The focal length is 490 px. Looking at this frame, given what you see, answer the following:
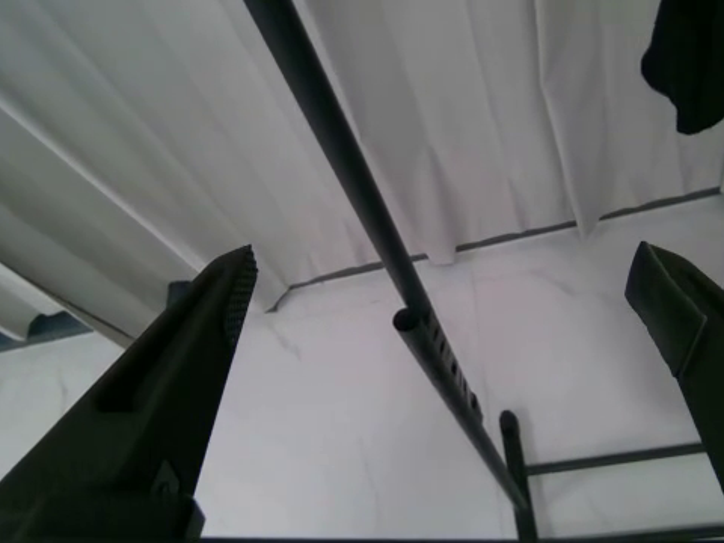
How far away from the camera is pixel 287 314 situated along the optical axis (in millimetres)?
1513

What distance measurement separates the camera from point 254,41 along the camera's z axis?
930mm

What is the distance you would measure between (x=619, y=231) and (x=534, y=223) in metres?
0.220

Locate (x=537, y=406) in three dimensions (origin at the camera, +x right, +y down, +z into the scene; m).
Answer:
(0.397, 0.305, 1.071)

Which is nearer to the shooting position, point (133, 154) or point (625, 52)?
point (625, 52)

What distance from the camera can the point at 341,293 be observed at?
1.481m

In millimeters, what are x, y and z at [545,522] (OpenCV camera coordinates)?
(363, 498, 934)

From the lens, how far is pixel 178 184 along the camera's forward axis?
3.901ft

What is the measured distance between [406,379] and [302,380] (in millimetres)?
297

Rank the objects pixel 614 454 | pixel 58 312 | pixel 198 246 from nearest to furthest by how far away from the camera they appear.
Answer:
pixel 614 454 → pixel 198 246 → pixel 58 312

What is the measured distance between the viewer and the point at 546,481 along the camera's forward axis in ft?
3.198

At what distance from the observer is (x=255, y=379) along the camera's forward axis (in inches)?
55.69

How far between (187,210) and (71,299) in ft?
1.329

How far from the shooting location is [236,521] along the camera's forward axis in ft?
3.885

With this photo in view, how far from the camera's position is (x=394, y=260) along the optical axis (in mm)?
394

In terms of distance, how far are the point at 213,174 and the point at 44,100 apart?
1.187 ft

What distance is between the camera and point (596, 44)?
943mm

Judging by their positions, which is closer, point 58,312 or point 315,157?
point 315,157

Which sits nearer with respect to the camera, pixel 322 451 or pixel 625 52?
pixel 625 52

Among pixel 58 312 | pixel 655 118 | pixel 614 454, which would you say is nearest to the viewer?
pixel 614 454

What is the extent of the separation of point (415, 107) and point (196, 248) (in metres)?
0.647

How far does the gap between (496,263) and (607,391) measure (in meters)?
0.448

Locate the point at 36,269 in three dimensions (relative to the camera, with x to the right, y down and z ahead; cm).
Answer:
(-78.6, -0.5, 126.0)
